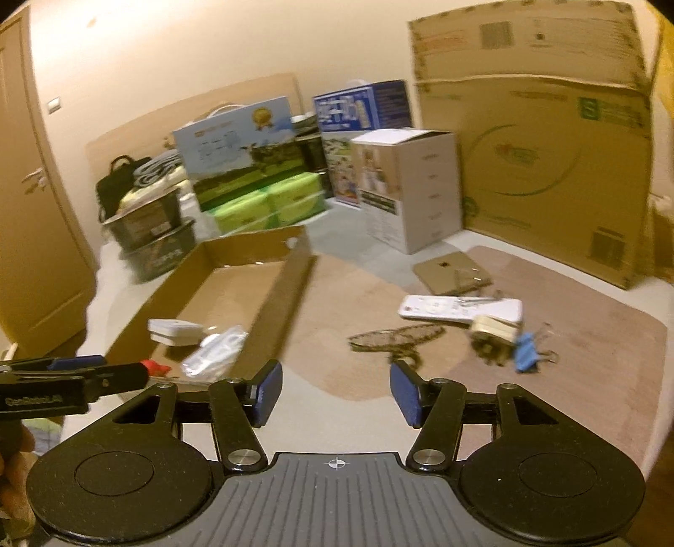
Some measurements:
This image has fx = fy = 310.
Estimate how far from the lens the spot at pixel (138, 121) is. Answer: 49.7 in
Estimate the distance from the camera to the spot at pixel (522, 165). Answer: 14.8 in
How far is the spot at pixel (80, 199) from me, looking through this camera? Answer: 49.4 in
I need the actual distance from the spot at pixel (404, 306) to the spot at pixel (456, 367), not the on-screen one. Answer: 4.4 in
From the camera, how far is the spot at pixel (140, 137)? Answer: 50.9 in
